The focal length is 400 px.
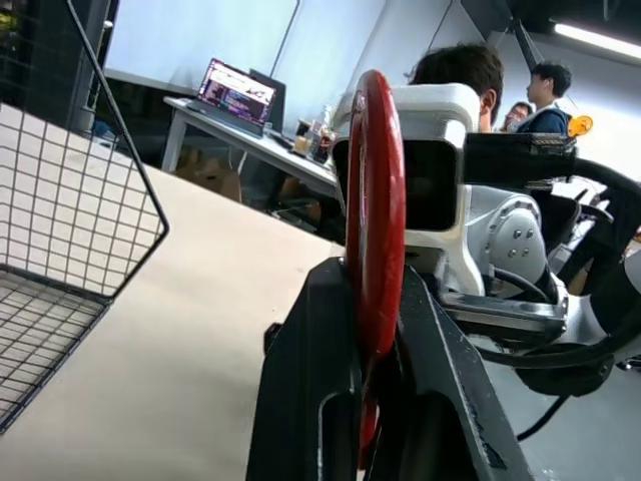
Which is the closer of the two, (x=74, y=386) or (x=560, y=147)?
(x=560, y=147)

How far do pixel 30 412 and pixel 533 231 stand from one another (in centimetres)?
28.1

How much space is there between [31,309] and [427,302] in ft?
0.905

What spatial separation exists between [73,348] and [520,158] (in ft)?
0.836

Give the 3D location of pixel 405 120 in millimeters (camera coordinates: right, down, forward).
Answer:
(26, -38, 125)

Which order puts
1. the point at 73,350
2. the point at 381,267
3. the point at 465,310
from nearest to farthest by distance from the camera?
the point at 381,267 < the point at 465,310 < the point at 73,350

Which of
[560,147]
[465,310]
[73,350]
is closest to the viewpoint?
[560,147]

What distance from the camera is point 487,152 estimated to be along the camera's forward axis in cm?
12.4

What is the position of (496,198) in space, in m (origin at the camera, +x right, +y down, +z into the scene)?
(0.100, -0.024, 0.227)

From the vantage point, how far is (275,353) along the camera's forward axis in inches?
2.51

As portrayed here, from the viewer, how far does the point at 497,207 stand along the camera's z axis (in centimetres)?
22.2

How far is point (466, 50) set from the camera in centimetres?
94.2

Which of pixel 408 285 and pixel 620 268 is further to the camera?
pixel 620 268

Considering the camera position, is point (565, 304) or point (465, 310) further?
point (565, 304)

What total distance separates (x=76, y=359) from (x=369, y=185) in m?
0.240

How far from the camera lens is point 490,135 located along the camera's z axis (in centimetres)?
12.6

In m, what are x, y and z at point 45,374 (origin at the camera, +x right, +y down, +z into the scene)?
(-0.151, 0.073, 0.213)

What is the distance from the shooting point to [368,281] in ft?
0.205

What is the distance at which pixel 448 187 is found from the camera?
13.4 cm

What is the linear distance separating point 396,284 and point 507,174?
0.083 meters

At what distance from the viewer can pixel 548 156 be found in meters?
0.120

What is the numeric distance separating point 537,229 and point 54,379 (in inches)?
11.12

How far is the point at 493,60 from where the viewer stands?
94.3 centimetres
